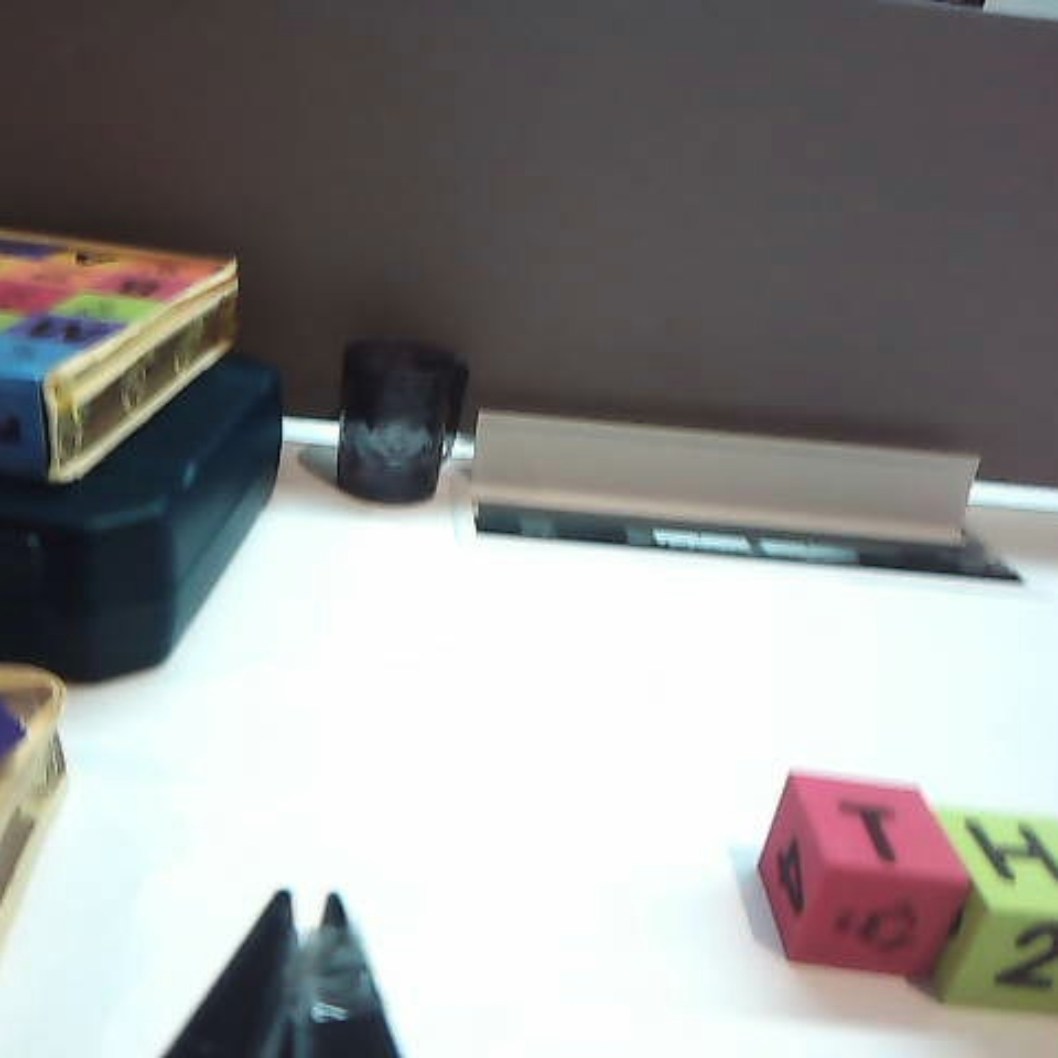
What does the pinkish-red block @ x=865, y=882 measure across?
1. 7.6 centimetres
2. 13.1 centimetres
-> 1
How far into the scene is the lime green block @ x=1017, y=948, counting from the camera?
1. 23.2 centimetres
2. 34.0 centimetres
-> 2
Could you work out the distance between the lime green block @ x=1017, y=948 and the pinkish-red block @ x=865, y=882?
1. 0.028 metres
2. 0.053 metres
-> 2
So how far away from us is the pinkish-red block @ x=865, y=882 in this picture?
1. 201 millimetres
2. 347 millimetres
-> 2
